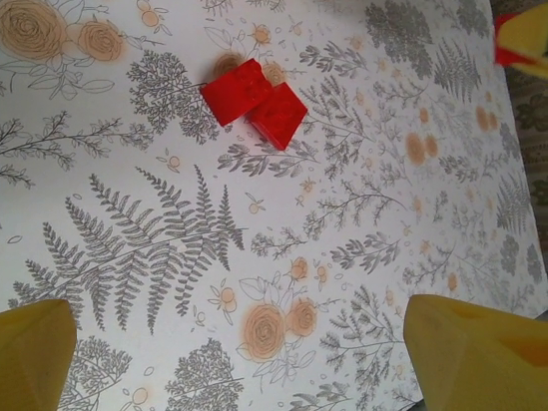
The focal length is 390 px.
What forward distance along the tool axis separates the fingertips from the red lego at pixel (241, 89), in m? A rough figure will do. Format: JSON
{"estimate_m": 0.21}

